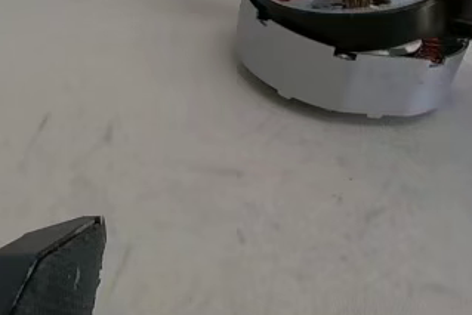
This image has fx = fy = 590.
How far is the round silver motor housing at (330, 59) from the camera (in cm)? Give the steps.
True size ≈ 8.8 cm
Opposite edges: (237, 37), (450, 89)
Size in pixels = √((450 - 237)² + (89 - 37)²) = 219 px
Depth = focal length × true size / size in pixels = 590 × 8.8 / 219 = 23.7 cm
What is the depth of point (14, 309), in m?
0.067
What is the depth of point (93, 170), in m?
0.178
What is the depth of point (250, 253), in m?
0.160
